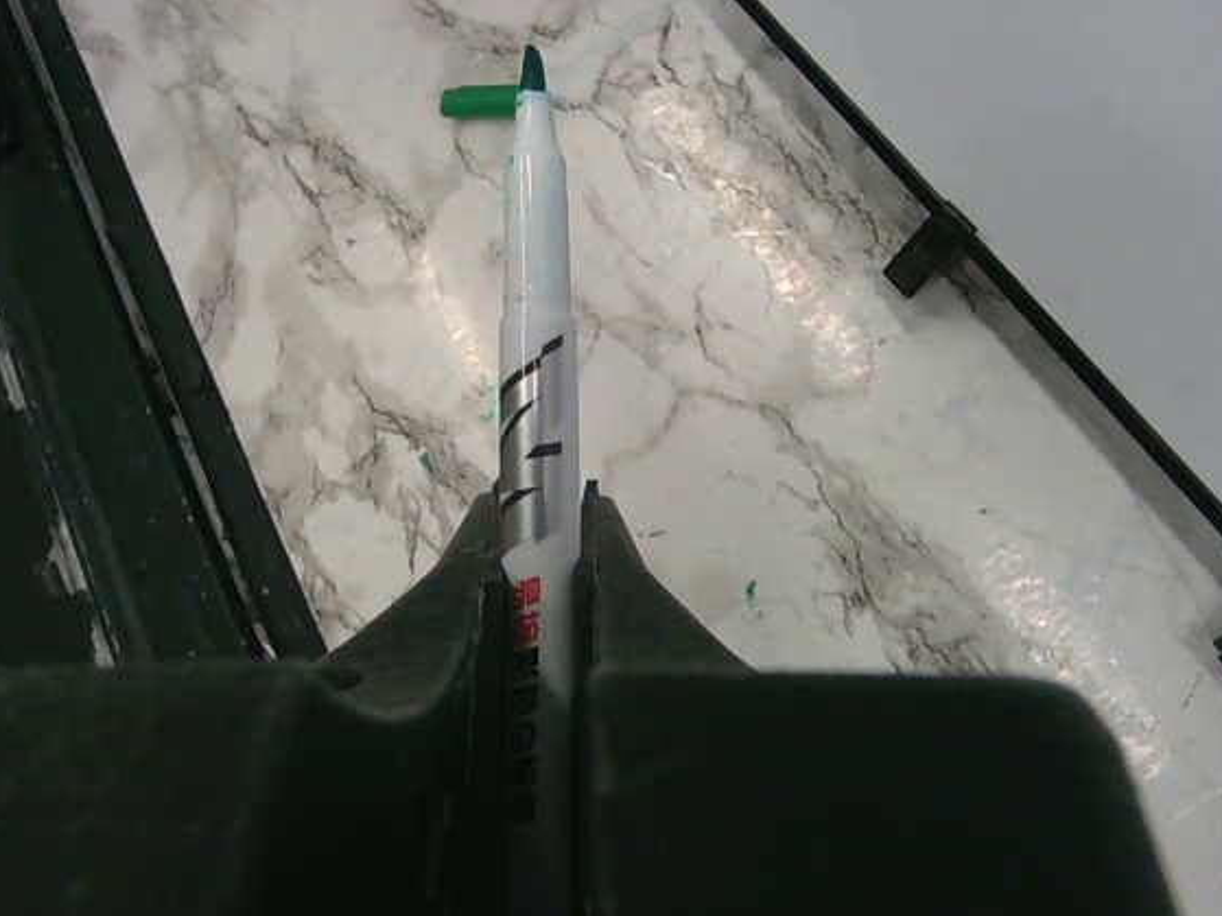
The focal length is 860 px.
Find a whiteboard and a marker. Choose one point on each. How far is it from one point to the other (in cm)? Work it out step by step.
Whiteboard: at (1061, 44), depth ≈ 22.5 cm
Marker: at (536, 486), depth ≈ 10.5 cm
Difference across the image ≈ 16.8 cm
Depth difference = 22.5 - 10.5 = 12.0 cm
Straight-line distance = √(difference across the image² + depth difference²) = √(16.8² + 12.0²) = 20.6 cm
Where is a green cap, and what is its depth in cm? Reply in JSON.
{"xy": [464, 103], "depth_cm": 35.0}
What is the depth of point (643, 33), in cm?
33.9
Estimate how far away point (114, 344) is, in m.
0.403
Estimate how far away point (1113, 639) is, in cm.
25.8
